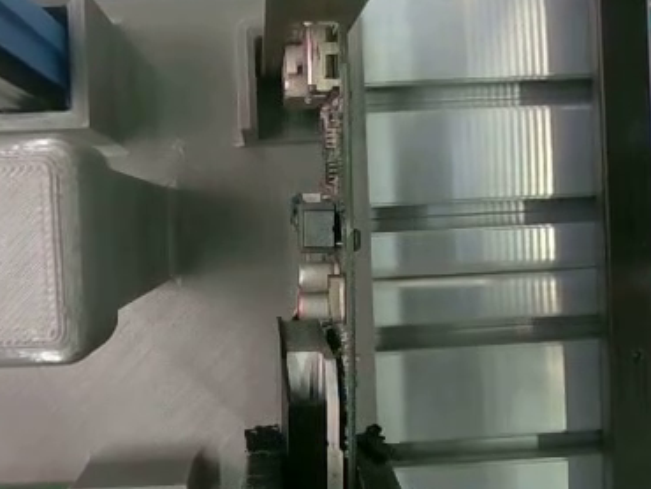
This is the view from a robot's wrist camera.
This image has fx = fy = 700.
Operator: Which is nearer to us in this shot, the graphics card near 319,408 or the spot at 359,39?
Robot: the graphics card near 319,408
Operator: Identify the one closer to the camera: the spot at 2,238 or the spot at 495,482.
Robot: the spot at 2,238
Operator: How far back from the lens is the spot at 164,322?
Robot: 8.8 inches
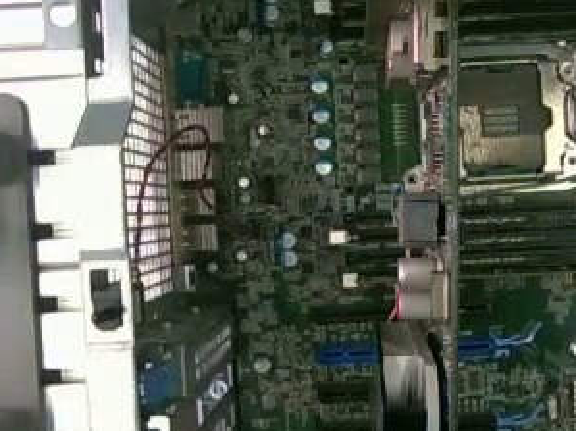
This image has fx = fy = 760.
Operator: Identify the one closer to the camera: the spot at 155,368 or the spot at 62,235.
Robot: the spot at 155,368
Operator: How far back from the lens is the spot at 499,10?
Robot: 14.9 inches
